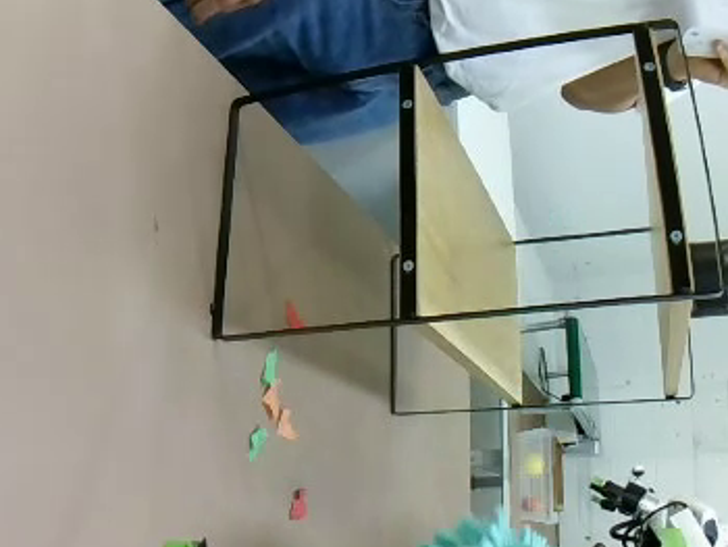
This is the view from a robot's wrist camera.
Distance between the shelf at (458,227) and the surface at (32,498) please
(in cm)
39 cm.
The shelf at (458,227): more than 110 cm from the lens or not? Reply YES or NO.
NO.
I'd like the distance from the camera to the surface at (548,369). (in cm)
262 cm.
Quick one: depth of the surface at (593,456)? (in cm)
345 cm.
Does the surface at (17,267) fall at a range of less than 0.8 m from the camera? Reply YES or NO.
YES.
